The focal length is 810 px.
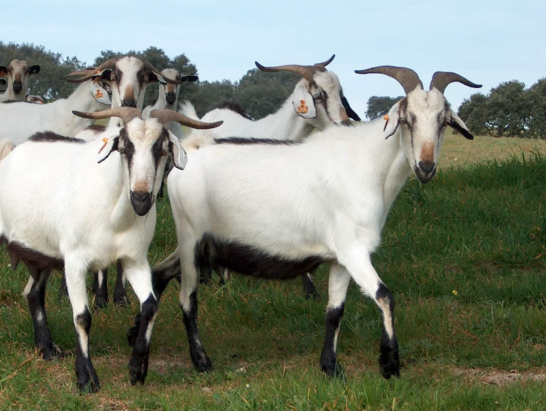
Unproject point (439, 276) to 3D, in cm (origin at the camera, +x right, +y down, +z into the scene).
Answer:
(176, 75, 869)

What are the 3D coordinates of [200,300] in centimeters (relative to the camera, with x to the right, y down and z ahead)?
(-72, 95, 812)

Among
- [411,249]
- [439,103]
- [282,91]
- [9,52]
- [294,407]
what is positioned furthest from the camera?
[9,52]

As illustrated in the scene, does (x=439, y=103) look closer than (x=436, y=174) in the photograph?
Yes

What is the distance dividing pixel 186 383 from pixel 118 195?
1.52 metres

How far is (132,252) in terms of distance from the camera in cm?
595

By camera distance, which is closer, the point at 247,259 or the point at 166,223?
the point at 247,259

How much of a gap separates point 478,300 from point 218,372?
9.86 feet

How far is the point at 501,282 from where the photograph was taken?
27.6 ft

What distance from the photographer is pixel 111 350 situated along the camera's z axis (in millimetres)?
6978

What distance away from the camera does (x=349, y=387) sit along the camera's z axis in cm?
528

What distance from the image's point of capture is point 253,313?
7.83 metres

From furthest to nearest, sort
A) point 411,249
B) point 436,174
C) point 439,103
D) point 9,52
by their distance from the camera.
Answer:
point 9,52 > point 436,174 > point 411,249 > point 439,103

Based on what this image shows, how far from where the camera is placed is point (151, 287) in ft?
19.7

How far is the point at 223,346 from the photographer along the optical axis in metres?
7.23

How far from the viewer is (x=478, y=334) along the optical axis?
23.6ft

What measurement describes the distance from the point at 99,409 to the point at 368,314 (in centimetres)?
308

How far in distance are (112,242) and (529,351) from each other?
348 cm

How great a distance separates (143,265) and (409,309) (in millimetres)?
2834

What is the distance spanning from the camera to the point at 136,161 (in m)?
5.61

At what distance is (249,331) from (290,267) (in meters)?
1.23

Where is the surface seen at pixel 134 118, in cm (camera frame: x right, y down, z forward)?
(-102, -64, 592)

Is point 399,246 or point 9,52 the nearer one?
point 399,246
